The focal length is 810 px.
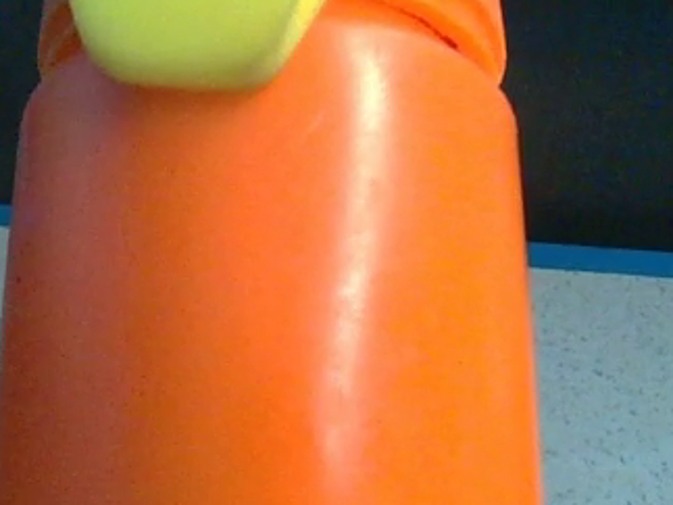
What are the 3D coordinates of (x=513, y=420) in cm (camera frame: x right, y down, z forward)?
(1.4, 1.4, 6.8)

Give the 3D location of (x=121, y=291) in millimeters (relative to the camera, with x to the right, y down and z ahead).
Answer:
(-16, 3, 59)

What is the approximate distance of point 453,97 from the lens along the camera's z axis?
0.069 metres

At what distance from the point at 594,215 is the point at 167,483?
0.592 m

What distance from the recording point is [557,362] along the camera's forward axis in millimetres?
459

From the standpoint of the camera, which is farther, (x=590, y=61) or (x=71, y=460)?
(x=590, y=61)

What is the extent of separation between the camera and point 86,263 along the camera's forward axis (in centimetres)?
6.1

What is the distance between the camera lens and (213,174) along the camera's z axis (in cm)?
6.0

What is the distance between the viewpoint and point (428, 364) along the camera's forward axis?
61mm

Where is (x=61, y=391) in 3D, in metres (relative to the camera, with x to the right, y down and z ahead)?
(-0.021, 0.010, 0.058)

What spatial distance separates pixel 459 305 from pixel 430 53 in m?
0.021

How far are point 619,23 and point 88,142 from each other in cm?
55.2

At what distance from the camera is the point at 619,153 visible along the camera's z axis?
0.591m

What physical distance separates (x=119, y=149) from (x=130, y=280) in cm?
1.1

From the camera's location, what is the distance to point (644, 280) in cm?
55.1

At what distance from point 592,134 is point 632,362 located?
192mm

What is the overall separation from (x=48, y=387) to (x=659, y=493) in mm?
355

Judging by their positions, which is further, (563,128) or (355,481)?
(563,128)

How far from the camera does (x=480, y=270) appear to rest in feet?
0.221

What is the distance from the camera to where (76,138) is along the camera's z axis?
2.55 inches
